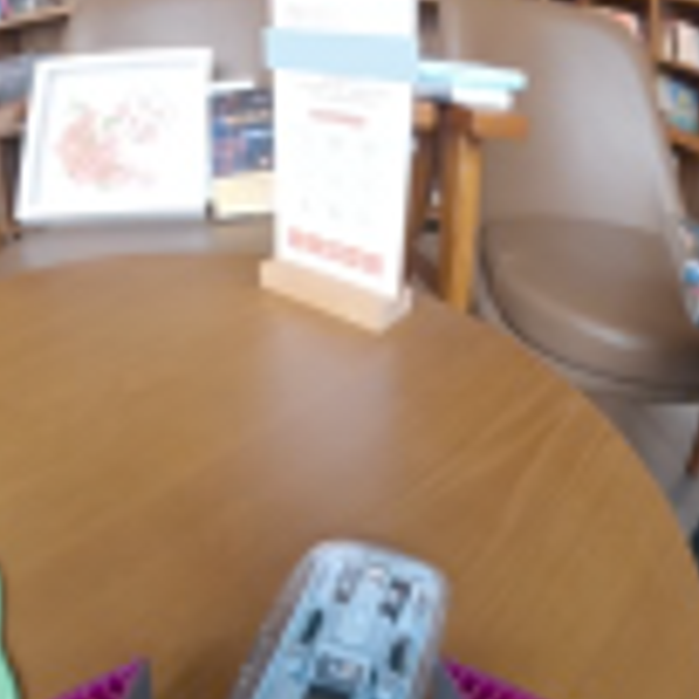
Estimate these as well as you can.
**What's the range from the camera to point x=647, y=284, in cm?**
Approximately 78.2 cm.

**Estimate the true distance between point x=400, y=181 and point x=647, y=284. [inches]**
Approximately 22.8 in.

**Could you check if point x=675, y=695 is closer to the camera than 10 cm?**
No.

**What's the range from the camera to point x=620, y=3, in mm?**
Approximately 2787 mm.

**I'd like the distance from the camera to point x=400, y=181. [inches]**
Approximately 14.1 in.

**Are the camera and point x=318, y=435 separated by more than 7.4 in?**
Yes.

